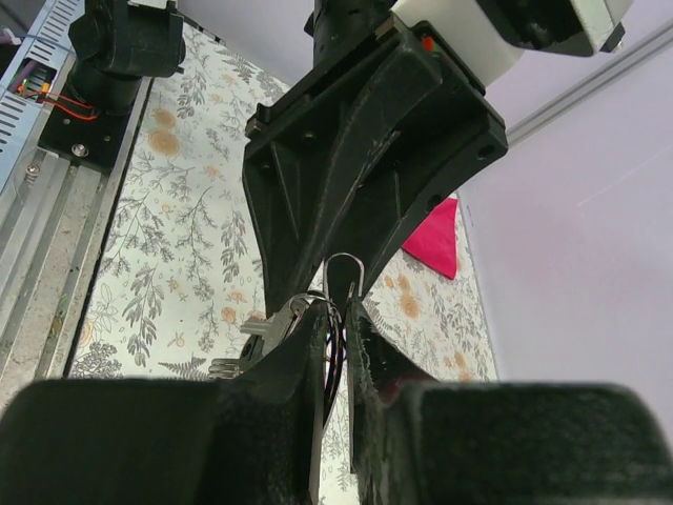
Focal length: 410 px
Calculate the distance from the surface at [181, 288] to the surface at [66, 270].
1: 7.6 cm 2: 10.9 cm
2: 10.9 cm
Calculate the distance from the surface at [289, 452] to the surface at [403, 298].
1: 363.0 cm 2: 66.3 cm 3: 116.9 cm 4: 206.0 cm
2: 66.3 cm
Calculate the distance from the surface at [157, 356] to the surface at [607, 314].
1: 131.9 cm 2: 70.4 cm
2: 70.4 cm
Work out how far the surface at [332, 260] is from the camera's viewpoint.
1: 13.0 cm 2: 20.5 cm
2: 20.5 cm
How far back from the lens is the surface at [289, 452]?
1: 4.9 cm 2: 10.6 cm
1: 4.9 cm
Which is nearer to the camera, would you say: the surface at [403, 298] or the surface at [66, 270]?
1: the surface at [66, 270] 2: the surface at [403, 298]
1: the surface at [66, 270]
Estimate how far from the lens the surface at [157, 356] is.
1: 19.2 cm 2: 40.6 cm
2: 40.6 cm
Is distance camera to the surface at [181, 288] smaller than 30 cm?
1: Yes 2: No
2: No
